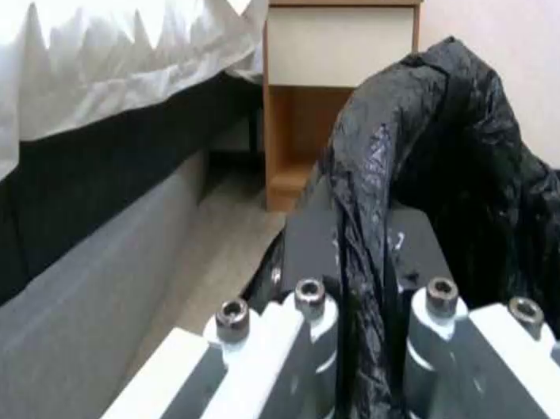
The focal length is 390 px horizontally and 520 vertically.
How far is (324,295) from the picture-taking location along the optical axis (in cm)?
9.6

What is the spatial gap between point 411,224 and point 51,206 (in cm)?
49.8

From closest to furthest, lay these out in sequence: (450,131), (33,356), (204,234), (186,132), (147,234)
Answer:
(450,131), (33,356), (147,234), (186,132), (204,234)

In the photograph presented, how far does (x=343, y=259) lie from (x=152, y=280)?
67.5cm

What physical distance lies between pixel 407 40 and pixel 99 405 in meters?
0.85

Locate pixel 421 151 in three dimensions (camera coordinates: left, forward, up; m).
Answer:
(-0.057, 0.150, 0.017)

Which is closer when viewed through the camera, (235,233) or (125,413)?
(125,413)

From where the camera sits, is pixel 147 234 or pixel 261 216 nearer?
pixel 147 234

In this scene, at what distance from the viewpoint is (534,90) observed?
1157mm

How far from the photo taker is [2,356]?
411mm

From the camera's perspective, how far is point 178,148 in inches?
31.69

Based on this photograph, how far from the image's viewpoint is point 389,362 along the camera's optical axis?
0.10m

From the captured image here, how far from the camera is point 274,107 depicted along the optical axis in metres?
1.10

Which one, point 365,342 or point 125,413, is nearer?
point 125,413

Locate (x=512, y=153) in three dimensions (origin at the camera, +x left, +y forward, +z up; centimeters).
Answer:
(-10.0, 15.8, 1.8)

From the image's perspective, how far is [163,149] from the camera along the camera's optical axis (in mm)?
745

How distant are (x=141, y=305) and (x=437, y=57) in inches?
25.00

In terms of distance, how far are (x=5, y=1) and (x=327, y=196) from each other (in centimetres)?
34.6

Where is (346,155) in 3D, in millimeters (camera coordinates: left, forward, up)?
(-22, 129, 14)

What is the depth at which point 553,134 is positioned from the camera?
3.851ft

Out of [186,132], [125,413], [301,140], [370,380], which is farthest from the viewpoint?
[301,140]

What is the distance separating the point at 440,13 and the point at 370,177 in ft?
4.08

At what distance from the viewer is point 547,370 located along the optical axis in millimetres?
66
